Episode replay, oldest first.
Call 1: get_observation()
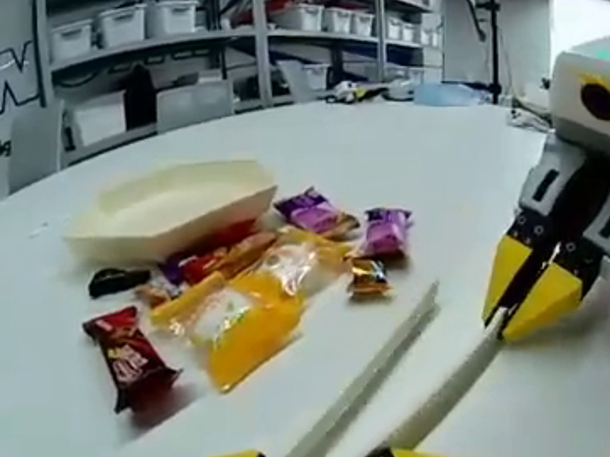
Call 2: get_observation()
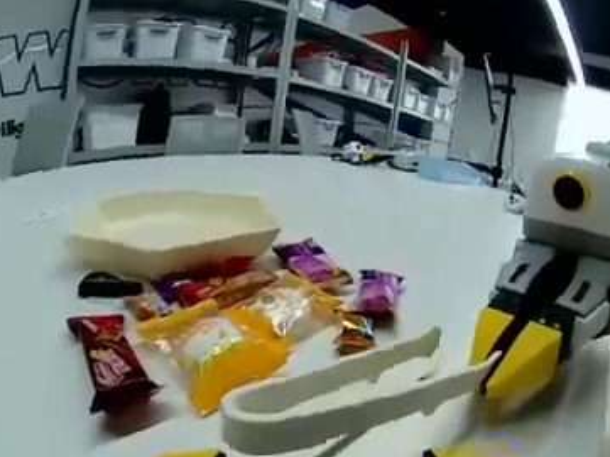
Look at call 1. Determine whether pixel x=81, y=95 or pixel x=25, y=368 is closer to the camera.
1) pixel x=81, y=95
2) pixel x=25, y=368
2) pixel x=25, y=368
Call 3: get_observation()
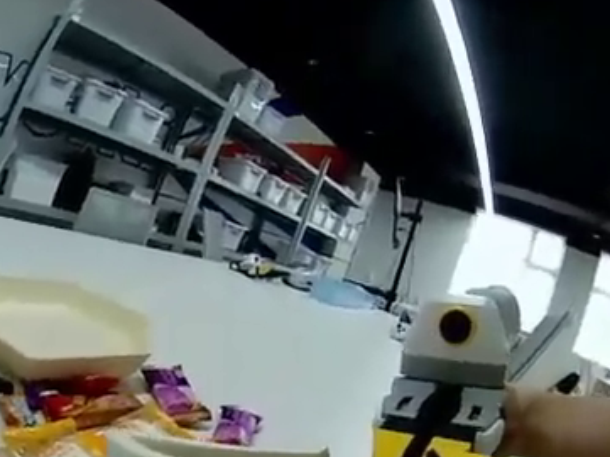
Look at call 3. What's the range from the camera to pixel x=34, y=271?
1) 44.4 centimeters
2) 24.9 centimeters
1) 44.4 centimeters
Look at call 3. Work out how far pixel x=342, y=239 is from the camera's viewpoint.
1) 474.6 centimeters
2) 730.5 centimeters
1) 474.6 centimeters
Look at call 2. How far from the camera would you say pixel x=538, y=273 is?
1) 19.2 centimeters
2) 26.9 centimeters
1) 19.2 centimeters
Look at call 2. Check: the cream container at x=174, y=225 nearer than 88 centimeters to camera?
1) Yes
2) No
1) Yes
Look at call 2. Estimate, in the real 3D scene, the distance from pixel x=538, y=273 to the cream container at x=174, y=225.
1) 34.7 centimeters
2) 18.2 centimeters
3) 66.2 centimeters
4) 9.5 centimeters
1) 34.7 centimeters
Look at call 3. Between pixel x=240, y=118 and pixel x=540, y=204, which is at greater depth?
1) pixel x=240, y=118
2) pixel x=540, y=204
2) pixel x=540, y=204
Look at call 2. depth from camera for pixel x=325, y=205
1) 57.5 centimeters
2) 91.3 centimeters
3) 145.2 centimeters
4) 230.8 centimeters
1) 57.5 centimeters
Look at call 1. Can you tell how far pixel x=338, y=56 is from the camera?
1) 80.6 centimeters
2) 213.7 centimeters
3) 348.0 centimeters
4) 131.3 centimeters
3) 348.0 centimeters
